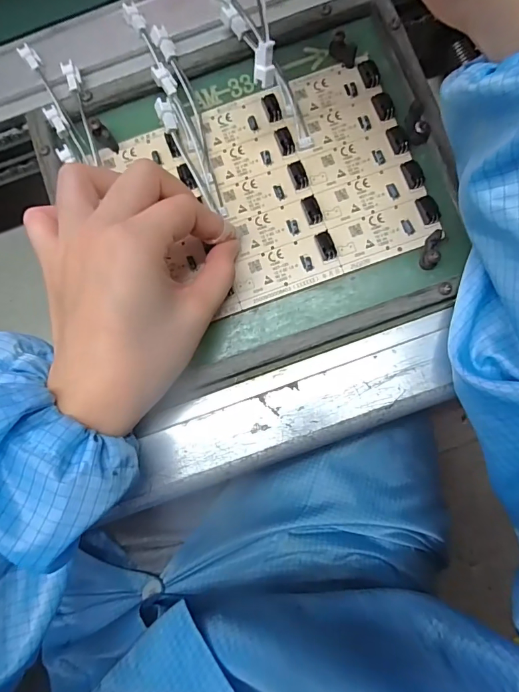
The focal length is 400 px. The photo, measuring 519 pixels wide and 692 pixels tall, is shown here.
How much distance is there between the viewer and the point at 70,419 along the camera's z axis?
0.18 meters

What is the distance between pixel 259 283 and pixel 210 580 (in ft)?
1.01

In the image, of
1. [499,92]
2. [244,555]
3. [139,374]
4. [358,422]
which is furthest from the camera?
[244,555]

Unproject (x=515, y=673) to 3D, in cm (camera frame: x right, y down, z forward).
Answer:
(12.5, 15.9, 19.7)

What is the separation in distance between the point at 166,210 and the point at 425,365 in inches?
6.33

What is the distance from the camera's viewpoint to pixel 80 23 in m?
0.27

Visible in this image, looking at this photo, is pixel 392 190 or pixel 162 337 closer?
pixel 162 337

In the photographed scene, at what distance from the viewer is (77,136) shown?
25.3 cm

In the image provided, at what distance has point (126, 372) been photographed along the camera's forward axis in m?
0.18

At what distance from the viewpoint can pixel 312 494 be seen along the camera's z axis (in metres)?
0.42

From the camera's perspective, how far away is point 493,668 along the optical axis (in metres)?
0.21

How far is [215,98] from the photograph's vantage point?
0.26 m

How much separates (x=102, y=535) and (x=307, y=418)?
1.031 ft

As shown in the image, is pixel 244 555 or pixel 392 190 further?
pixel 244 555

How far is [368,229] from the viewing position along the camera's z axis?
248 millimetres

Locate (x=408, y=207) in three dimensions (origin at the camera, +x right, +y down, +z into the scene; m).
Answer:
(0.091, -0.084, 0.247)

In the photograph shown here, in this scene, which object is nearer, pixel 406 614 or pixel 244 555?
pixel 406 614

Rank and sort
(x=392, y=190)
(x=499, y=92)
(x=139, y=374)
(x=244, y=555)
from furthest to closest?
(x=244, y=555) → (x=392, y=190) → (x=139, y=374) → (x=499, y=92)

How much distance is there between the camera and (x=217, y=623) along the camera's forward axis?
27.4cm

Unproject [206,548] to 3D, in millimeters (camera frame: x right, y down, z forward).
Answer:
(-54, 206, 411)

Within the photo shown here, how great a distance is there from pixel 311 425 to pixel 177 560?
0.28 m

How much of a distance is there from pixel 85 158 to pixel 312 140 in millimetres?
144

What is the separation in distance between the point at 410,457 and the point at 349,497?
0.306 ft
